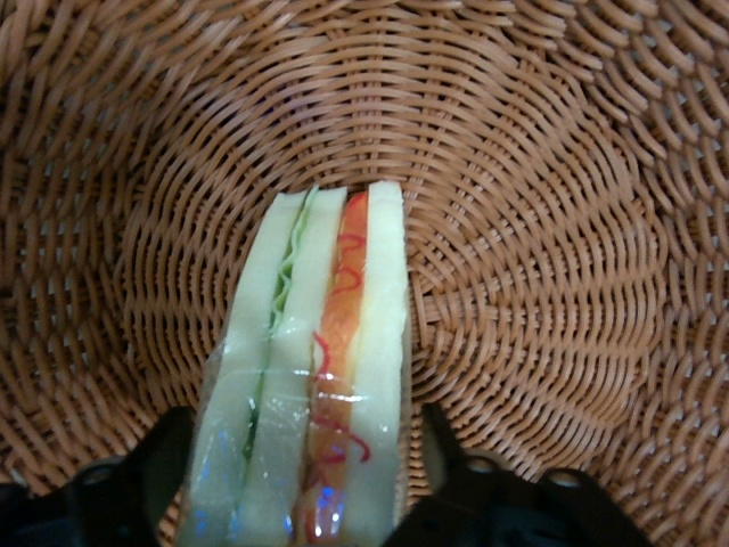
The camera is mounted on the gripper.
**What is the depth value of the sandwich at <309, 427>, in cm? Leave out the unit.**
10.5

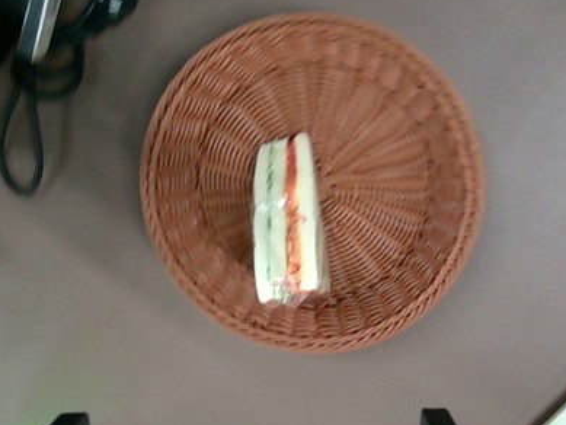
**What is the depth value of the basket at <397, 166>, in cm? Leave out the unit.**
50.8

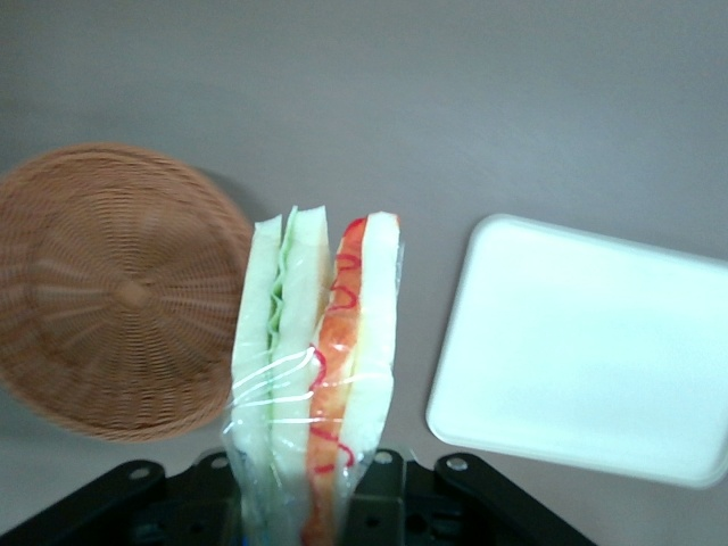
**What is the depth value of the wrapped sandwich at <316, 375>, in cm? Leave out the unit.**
11.4

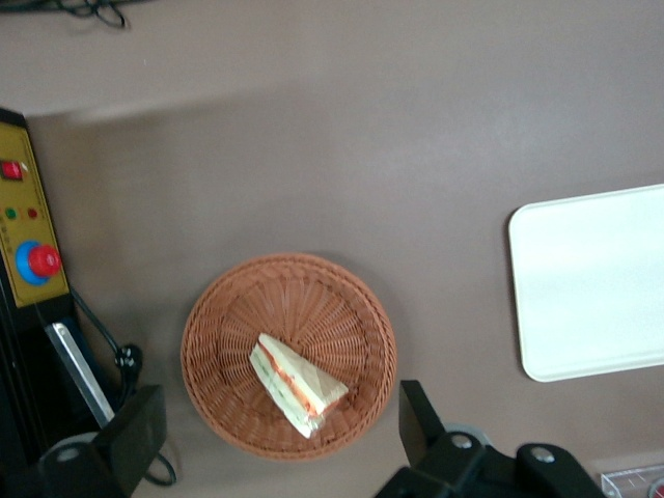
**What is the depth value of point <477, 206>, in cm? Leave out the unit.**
58.0

